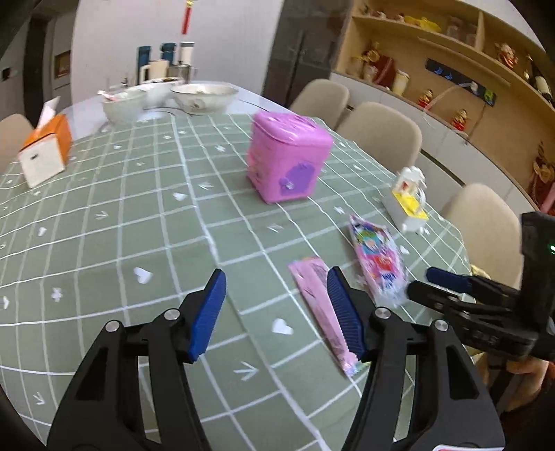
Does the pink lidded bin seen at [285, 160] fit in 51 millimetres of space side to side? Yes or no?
No.

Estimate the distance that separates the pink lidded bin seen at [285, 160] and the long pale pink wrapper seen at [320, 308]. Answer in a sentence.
From the pink lidded bin seen at [285, 160] to the long pale pink wrapper seen at [320, 308] it is 5.8 inches.

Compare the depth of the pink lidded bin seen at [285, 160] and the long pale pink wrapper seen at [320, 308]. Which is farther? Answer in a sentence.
Given the pink lidded bin seen at [285, 160] and the long pale pink wrapper seen at [320, 308], the farther one from the lens is the pink lidded bin.

